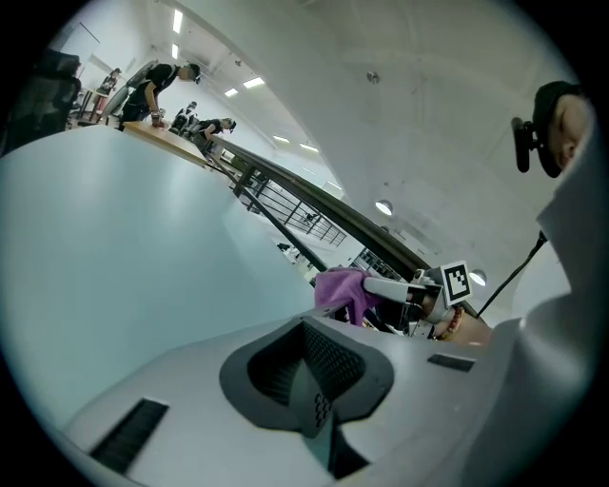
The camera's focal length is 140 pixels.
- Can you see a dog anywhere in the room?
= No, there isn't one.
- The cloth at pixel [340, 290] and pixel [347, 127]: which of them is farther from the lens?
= pixel [347, 127]
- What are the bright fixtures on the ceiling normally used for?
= They are normally used to light up the room.
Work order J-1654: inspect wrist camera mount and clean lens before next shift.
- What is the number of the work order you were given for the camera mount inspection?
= The work order number is J-1654.
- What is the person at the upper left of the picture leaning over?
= The person is leaning over a table with a light wooden top.
